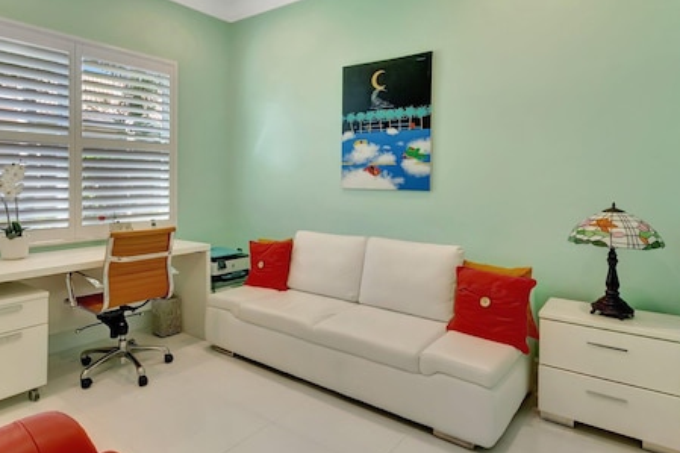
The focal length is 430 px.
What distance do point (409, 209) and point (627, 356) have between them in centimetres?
154

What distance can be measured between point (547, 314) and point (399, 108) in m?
1.70

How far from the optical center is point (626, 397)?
234 cm

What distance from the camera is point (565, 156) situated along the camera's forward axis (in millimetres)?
2777

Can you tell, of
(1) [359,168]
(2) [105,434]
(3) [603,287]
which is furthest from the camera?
(1) [359,168]

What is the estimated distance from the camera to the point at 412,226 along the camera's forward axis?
11.1ft

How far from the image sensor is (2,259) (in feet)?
8.66

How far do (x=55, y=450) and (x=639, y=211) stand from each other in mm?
2970

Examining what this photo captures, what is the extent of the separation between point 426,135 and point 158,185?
235 centimetres

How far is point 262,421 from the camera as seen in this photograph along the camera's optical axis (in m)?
2.46

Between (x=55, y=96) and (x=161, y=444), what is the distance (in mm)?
2497

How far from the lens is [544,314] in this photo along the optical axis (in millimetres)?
2531

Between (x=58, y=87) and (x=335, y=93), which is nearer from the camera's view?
(x=58, y=87)

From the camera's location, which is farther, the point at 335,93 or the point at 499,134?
the point at 335,93

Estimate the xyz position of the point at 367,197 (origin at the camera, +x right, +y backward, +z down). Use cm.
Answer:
(20, -354, -25)

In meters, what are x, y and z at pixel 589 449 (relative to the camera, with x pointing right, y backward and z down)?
(1.20, -2.37, 1.07)

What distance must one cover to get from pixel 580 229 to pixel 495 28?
144 cm

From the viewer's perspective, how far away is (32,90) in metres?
2.79

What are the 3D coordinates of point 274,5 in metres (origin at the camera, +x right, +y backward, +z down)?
(-0.63, -3.90, -2.11)

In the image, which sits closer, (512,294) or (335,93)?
(512,294)

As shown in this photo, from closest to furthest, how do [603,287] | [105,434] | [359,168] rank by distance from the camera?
[105,434]
[603,287]
[359,168]

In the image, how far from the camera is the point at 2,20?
258cm

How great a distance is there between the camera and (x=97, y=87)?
10.5 feet
